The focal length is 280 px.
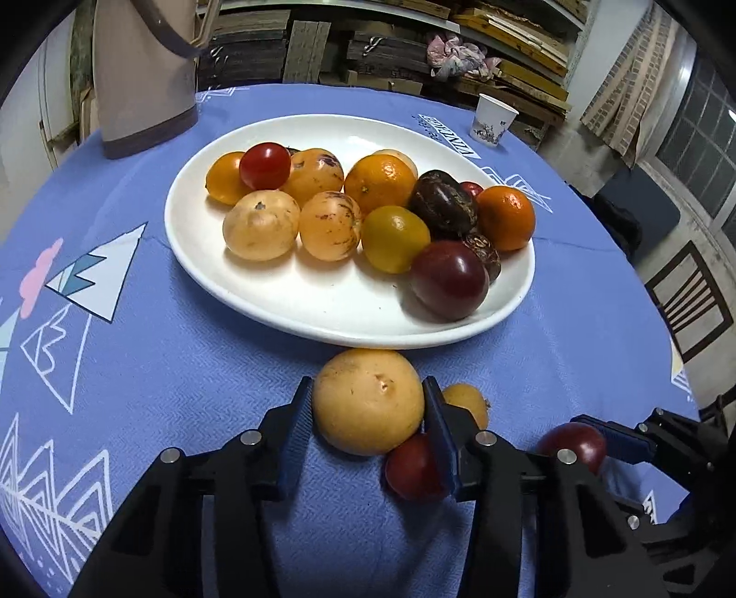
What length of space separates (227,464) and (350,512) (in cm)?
6.3

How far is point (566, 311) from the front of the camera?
196 millimetres

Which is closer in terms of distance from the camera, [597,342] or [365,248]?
[365,248]

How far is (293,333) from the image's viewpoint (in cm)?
10.2

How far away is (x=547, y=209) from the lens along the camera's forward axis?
29.7 cm

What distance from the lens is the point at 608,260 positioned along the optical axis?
10.82 inches

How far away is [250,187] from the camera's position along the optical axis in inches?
6.09

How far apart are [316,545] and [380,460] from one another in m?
0.05

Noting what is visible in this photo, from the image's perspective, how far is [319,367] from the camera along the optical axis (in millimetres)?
134

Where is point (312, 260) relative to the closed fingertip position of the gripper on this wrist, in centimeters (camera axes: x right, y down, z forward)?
(-3.2, -6.5, 2.8)

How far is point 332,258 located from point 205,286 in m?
0.07

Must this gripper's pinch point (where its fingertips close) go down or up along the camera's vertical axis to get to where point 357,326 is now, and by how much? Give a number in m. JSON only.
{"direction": "up", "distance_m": 0.028}

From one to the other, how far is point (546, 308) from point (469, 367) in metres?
0.10

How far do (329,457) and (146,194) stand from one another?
10.30 inches

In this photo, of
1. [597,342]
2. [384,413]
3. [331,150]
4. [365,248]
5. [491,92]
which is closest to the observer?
[384,413]

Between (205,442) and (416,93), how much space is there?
1461 millimetres

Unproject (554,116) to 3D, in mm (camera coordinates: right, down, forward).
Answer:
(1022, -1086, 1021)

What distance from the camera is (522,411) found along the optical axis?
0.460 feet

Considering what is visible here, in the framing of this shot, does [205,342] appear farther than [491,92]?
No

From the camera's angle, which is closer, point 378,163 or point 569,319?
point 378,163

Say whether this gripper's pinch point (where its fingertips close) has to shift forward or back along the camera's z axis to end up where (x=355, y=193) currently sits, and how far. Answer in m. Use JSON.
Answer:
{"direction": "forward", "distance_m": 0.029}

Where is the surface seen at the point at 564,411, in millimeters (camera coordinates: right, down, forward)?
(127, 64, 144)

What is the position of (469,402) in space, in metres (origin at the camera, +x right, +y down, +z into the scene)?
(0.044, 0.039, 0.114)

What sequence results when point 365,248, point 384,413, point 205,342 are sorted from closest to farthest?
point 384,413 < point 205,342 < point 365,248

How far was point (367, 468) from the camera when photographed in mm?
112

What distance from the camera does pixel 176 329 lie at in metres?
0.13

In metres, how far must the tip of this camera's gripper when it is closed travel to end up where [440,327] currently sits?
0.05
